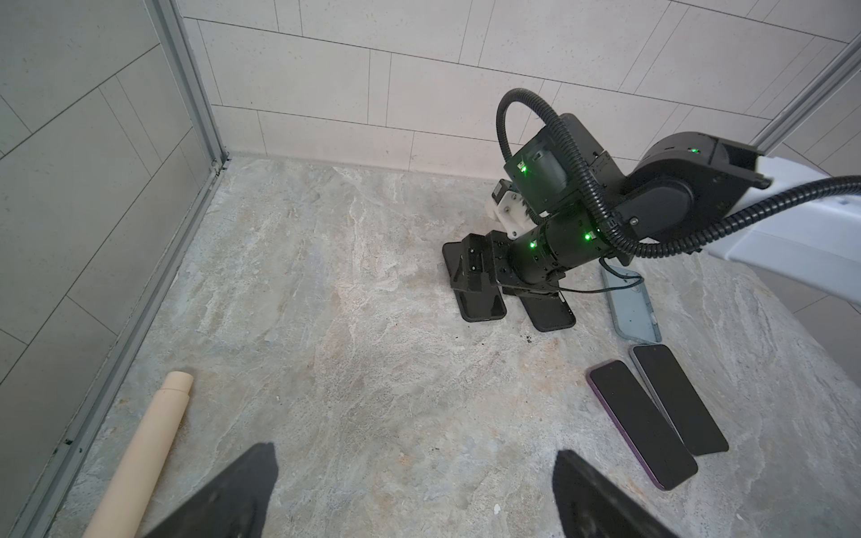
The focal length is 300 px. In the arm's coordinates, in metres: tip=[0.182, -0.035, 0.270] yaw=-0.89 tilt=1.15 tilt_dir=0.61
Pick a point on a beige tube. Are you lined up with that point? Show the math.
Beige tube: at (118, 516)
Going straight down, the gripper lands at: (369, 522)
Error right in the image ≈ -0.211 m
Error up in the image ≈ 0.001 m
Image right, in the arm's axes = (cos(yaw), sin(yaw)) = (cos(-0.89), sin(-0.89)) = (0.629, -0.777)
Image up, in the arm's axes = (-sin(yaw), cos(yaw)) = (0.777, 0.629)
Move = error right × image right + error up × image up = -0.211 × (0.629, -0.777) + 0.001 × (0.777, 0.629) = (-0.132, 0.165) m
New position = tip + move = (0.182, -0.035) + (-0.132, 0.165) = (0.050, 0.130) m
Length of the move = √((-0.132)² + 0.165²) = 0.211 m
Lined up (within 0.02 m)? 0.211 ≥ 0.02, so no
